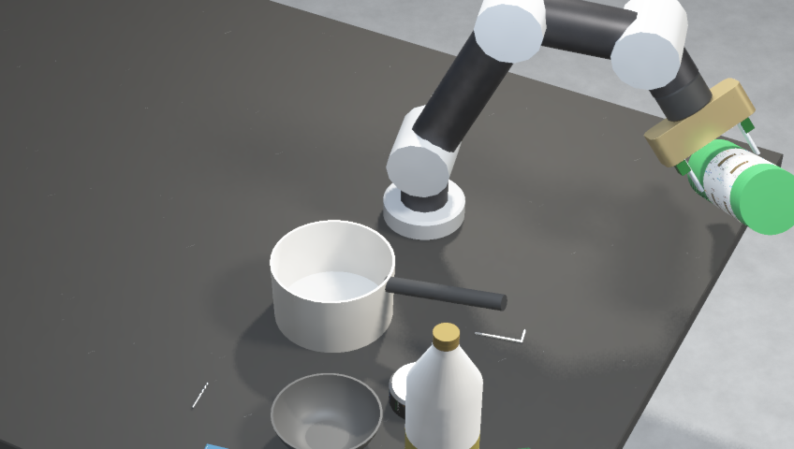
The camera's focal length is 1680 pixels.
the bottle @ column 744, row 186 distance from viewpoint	2.16 metres
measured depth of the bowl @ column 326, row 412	2.18 metres
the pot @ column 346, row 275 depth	2.39 metres
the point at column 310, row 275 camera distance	2.39 metres
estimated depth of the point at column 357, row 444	2.14 metres
